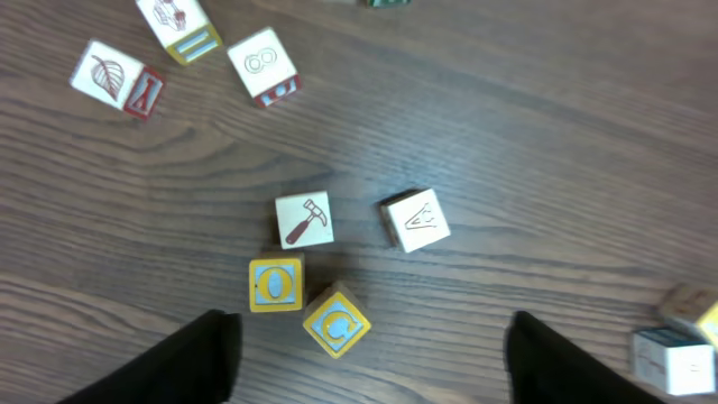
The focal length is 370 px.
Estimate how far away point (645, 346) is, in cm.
24.4
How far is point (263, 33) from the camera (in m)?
0.207
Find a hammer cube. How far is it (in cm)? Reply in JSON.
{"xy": [303, 209], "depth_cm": 21.0}
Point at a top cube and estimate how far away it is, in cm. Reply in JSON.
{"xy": [175, 17], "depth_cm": 20.4}
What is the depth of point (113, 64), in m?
0.200
